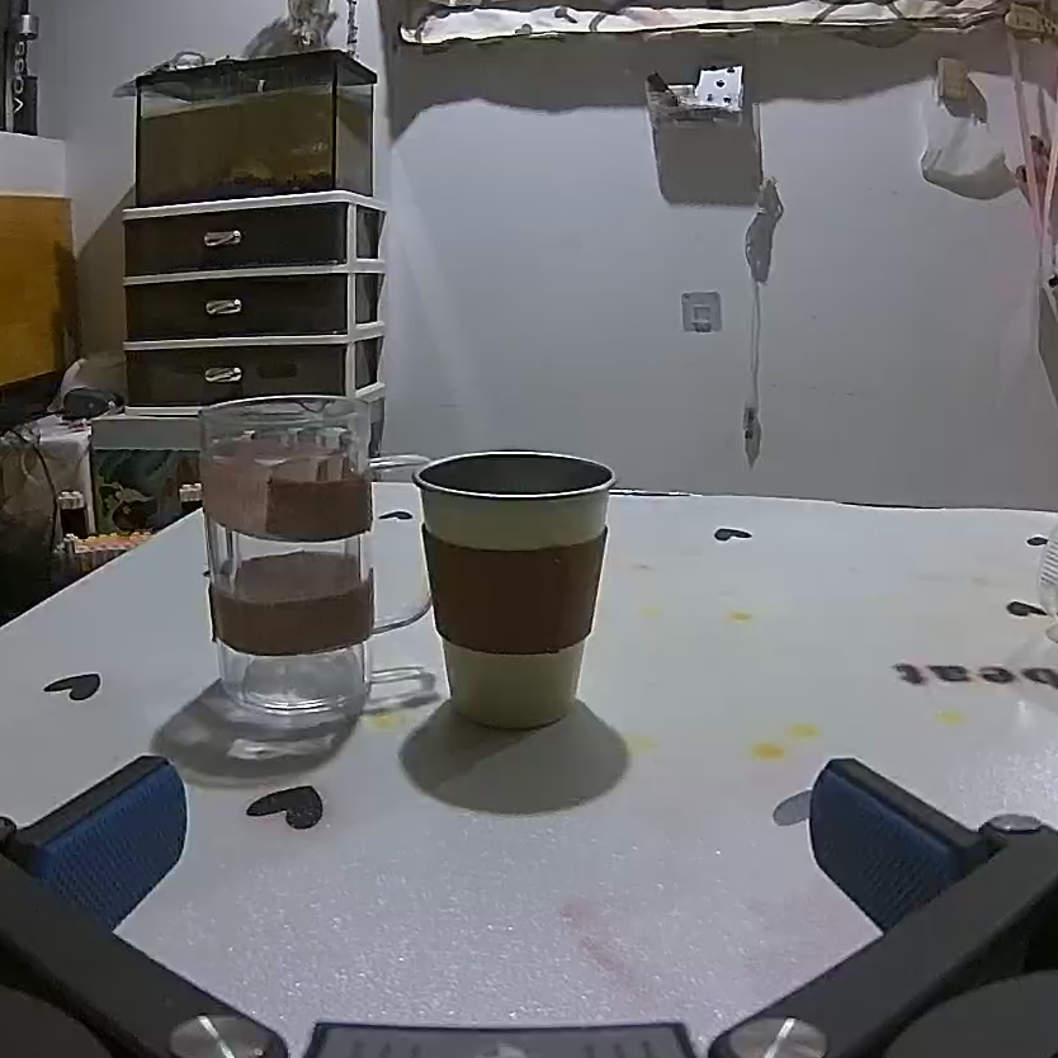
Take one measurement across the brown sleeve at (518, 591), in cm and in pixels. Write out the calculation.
Real size ~ 6.6 cm
Edge pixels: (431, 591), (595, 592)
Apparent size = sqrt((595 - 431)**2 + (592 - 591)**2) = 164 px
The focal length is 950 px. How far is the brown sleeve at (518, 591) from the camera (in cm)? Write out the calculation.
Distance = focal length * real size / apparent size = 950 * 6.6 / 164 = 38.2 cm
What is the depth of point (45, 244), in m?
1.352
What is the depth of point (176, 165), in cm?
118.5
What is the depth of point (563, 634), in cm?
38.3
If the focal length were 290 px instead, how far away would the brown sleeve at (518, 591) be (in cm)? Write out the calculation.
Distance = focal length * real size / apparent size = 290 * 6.6 / 164 = 11.7 cm
